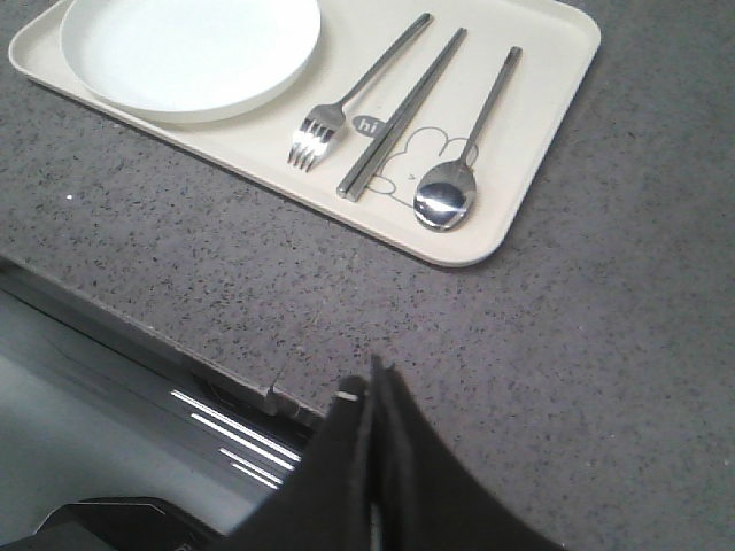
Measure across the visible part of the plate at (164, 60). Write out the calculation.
Real size ~ 16.4 cm
Edge pixels: (67, 61), (306, 61)
Size in the image = 306 - 67 = 239 px
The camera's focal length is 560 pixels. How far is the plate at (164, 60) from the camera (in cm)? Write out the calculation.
Distance = focal length * real size / size in the image = 560 * 16.4 / 239 = 38.4 cm
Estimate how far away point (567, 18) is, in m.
0.448
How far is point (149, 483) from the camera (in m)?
0.952
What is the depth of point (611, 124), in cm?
40.2
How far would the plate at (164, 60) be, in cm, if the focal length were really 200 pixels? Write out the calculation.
Distance = focal length * real size / size in the image = 200 * 16.4 / 239 = 13.7 cm
